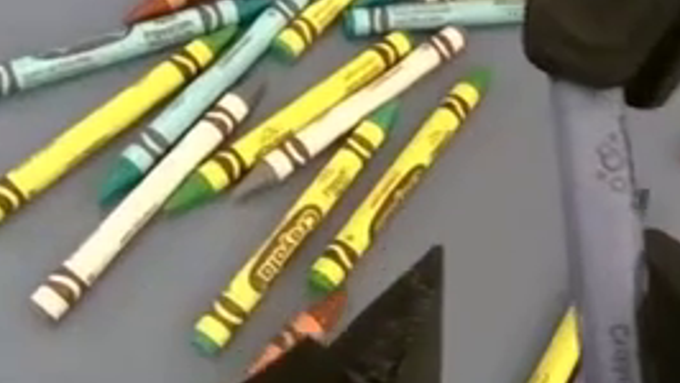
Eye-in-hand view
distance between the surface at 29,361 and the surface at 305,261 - 7.2 cm
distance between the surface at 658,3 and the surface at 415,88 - 17.9 cm
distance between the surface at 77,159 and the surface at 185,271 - 4.3 cm
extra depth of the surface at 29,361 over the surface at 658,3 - 13.5 cm
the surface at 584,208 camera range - 9.2 cm
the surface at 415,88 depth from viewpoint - 26.0 cm
